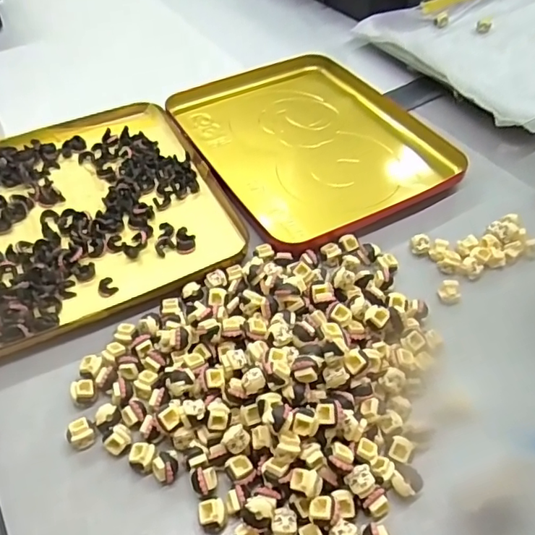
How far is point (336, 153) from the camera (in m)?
0.50
